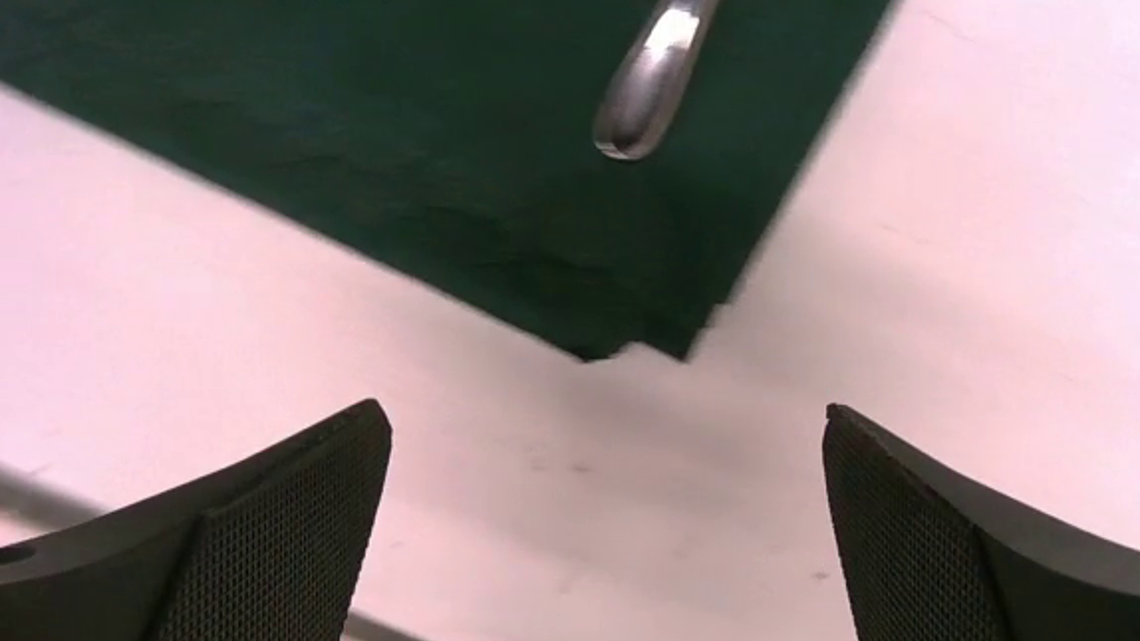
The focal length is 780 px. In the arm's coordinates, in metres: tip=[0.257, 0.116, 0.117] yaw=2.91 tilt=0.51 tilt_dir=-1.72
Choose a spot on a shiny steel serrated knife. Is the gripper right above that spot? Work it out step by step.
Shiny steel serrated knife: pixel (646, 88)
Spot straight below the gripper: (631, 276)
Error right in the image ≈ 0.003 m
Error up in the image ≈ 0.055 m
Image right, in the arm's axes = (cos(yaw), sin(yaw)) = (cos(2.91), sin(2.91)) = (-0.973, 0.230)
Image up, in the arm's axes = (-sin(yaw), cos(yaw)) = (-0.230, -0.973)
Move = error right × image right + error up × image up = 0.003 × (-0.973, 0.230) + 0.055 × (-0.230, -0.973) = (-0.016, -0.053) m
New position = tip + move = (0.257, 0.116) + (-0.016, -0.053) = (0.241, 0.063) m
Distance to move = √((-0.016)² + (-0.053)²) = 0.055 m
Lined up (within 0.02 m)? 0.055 ≥ 0.02, so no
